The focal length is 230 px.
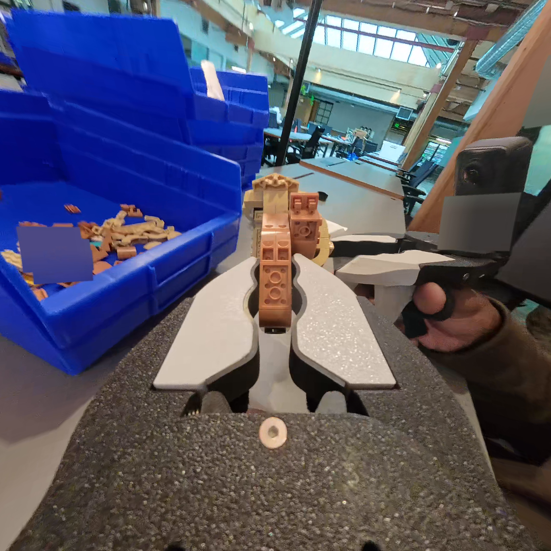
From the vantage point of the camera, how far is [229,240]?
26.9 cm

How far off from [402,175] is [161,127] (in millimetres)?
4960

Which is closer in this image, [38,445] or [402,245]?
[38,445]

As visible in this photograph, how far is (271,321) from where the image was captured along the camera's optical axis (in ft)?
0.381

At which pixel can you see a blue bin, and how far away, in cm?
(178, 268), 19.7 cm

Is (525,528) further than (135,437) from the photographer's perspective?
Yes

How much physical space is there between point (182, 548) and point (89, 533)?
0.016m

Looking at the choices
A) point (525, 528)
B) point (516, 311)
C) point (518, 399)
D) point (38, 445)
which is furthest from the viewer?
point (516, 311)

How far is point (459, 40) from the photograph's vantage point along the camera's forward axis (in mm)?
4065

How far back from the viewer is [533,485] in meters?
0.209

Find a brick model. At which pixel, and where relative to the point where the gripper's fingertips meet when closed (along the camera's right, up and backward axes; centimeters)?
[275,268], offset (0.1, -0.6, 2.6)

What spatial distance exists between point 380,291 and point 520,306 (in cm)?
80.5

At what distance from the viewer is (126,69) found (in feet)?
0.848

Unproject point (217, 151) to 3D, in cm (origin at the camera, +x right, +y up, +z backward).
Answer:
(-8.1, 17.4, -32.6)

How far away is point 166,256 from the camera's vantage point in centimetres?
17.6

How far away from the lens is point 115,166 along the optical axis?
0.299m

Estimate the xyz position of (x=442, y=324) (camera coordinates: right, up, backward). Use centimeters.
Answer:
(15.2, -4.4, -21.0)

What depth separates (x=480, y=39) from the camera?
12.870 ft

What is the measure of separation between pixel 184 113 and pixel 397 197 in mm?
1586
